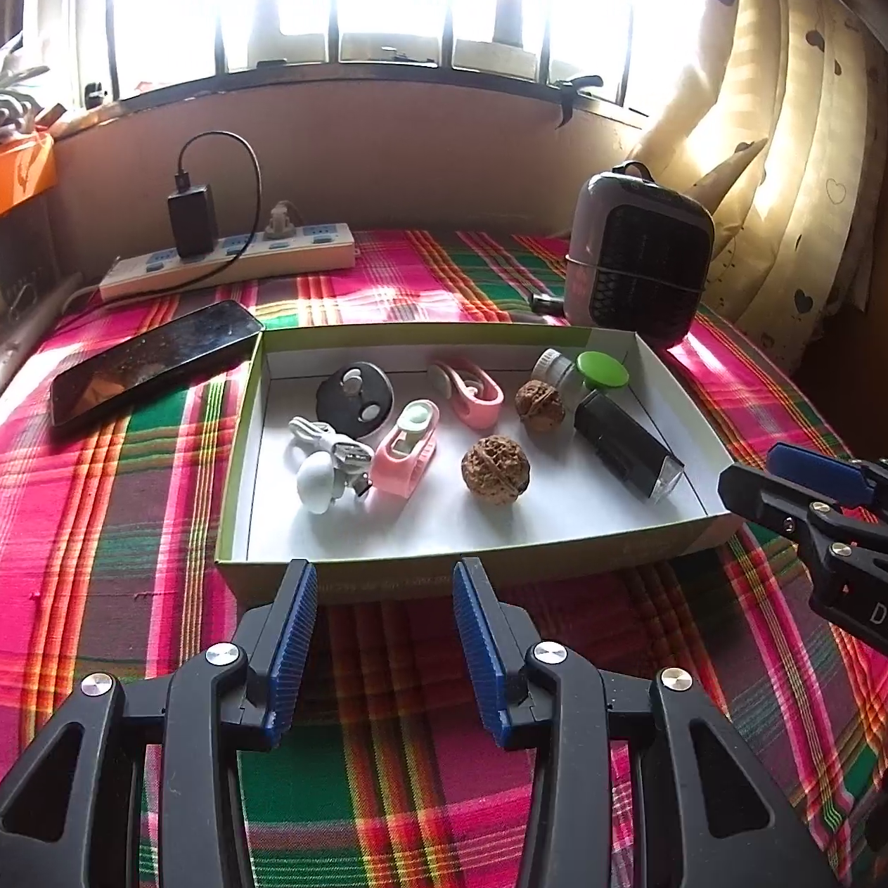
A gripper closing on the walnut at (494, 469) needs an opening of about 2.8 centimetres.
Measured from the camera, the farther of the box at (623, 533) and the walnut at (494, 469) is the walnut.
